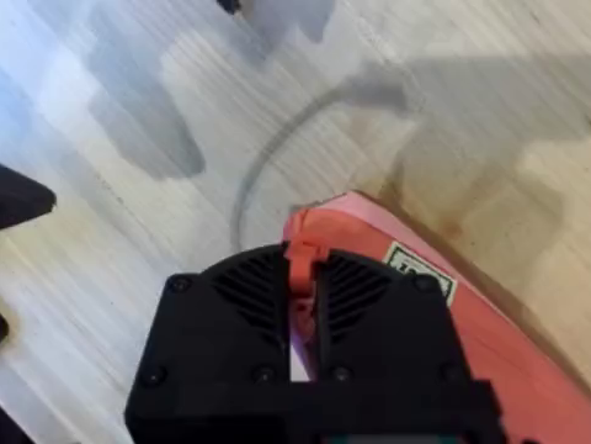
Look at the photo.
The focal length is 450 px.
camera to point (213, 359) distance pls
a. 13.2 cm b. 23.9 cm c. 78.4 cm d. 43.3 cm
a
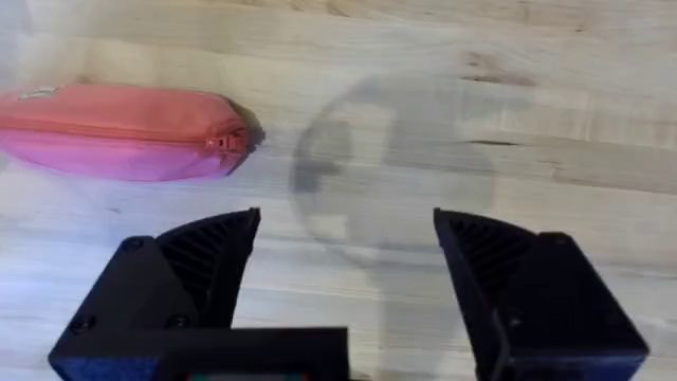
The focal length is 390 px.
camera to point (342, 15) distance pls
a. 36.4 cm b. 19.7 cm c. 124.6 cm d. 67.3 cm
a
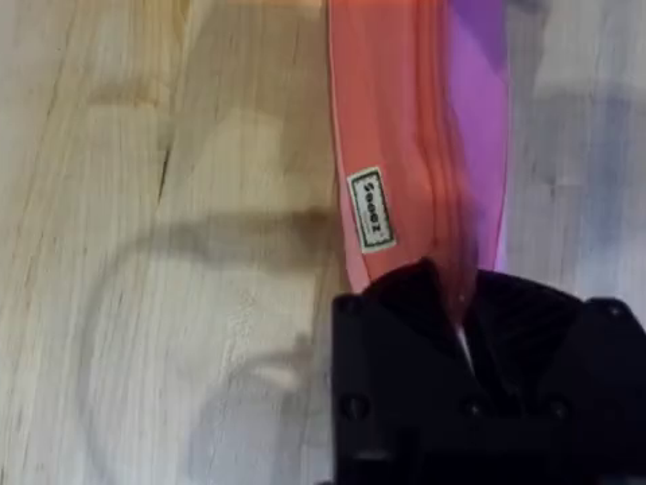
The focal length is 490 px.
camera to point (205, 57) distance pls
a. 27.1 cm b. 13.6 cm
a
